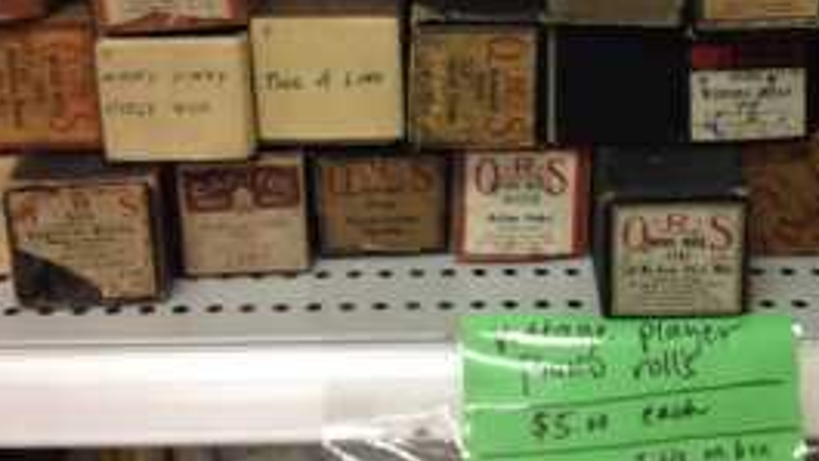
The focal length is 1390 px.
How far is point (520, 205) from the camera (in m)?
0.652
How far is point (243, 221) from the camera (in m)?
0.646
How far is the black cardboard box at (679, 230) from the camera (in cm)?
60.7
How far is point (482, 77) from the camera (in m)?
0.617
